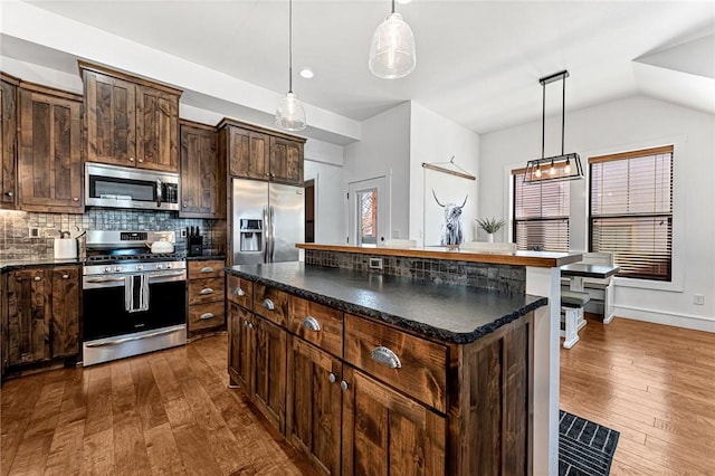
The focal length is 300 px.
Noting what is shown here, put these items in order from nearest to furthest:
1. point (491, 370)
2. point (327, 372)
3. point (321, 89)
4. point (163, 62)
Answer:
point (491, 370) → point (327, 372) → point (163, 62) → point (321, 89)

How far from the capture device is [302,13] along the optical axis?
267 centimetres

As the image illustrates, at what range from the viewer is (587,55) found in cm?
331

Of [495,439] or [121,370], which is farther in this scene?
[121,370]

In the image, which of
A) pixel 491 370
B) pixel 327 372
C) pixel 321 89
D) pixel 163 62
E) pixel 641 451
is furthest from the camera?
pixel 321 89

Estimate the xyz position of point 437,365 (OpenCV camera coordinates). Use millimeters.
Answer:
(241, 386, 915)

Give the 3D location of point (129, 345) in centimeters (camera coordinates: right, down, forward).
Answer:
(-218, 103, 289)

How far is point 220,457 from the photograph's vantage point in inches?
64.4

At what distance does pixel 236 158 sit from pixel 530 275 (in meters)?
3.54

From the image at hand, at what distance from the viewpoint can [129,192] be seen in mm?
3143

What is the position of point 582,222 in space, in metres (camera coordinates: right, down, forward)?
(3.55, -0.24, 4.79)

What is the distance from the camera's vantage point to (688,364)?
278 centimetres

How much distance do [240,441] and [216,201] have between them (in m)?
2.95

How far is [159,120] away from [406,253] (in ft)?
10.1

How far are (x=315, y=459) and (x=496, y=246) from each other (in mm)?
1744

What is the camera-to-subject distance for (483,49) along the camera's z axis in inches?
127

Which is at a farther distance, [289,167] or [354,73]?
[289,167]

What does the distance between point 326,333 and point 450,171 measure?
450 cm

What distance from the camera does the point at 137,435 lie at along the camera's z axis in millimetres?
1809

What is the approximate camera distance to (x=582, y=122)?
4.82 m

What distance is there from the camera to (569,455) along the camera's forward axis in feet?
5.44

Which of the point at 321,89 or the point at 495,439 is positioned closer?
the point at 495,439

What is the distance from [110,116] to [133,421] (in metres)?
2.73
